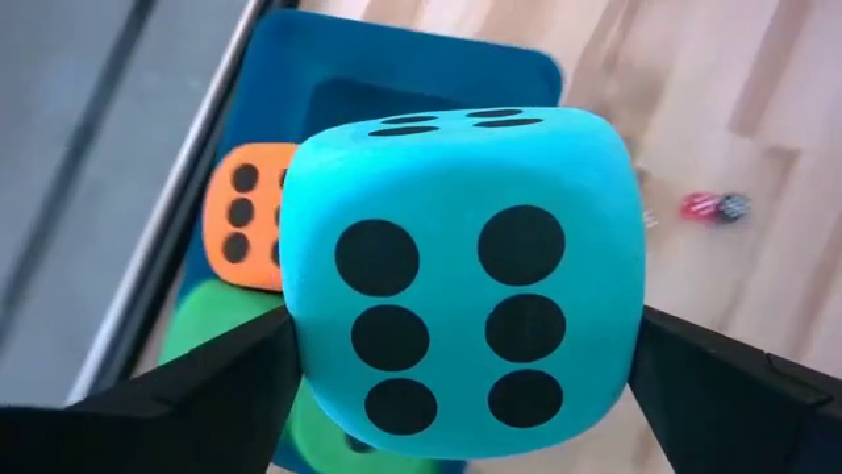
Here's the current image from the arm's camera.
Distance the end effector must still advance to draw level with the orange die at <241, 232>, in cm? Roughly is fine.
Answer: approx. 12cm
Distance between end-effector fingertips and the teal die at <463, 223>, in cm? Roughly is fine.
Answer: approx. 3cm
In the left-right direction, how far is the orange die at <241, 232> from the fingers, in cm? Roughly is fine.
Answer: left 11cm
